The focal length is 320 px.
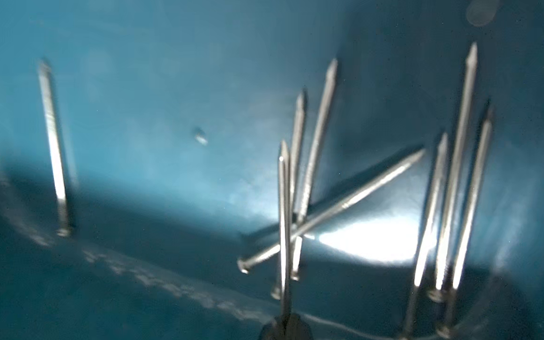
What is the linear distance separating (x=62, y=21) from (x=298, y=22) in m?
0.086

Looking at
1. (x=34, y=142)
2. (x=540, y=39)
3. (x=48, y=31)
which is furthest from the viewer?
(x=34, y=142)

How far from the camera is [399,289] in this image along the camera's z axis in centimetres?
11.2

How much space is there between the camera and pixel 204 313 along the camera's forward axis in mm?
142

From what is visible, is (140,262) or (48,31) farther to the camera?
(140,262)

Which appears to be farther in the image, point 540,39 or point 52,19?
point 52,19

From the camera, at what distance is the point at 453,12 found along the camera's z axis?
0.249 feet

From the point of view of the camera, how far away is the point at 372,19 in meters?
0.082

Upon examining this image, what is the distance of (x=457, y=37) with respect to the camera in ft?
0.255

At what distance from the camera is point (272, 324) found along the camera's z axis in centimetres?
9.1

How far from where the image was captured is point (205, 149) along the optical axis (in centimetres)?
11.5

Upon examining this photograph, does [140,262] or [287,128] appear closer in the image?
[287,128]

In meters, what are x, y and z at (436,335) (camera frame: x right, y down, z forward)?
(0.058, 0.054, 0.112)

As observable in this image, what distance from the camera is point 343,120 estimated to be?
9.5 cm

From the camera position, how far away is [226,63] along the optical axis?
100 millimetres

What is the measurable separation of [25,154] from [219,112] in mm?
101

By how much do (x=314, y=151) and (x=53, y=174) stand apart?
119 mm

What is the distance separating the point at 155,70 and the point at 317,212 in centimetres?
7.2

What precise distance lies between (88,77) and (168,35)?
0.128 ft

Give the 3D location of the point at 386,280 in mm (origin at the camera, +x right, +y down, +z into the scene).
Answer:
(40, 36, 112)

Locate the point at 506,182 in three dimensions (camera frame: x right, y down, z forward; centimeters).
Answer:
(6.6, 0.3, 8.7)

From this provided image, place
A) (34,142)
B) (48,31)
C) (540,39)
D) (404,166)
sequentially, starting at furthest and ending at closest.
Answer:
(34,142) > (48,31) > (404,166) > (540,39)
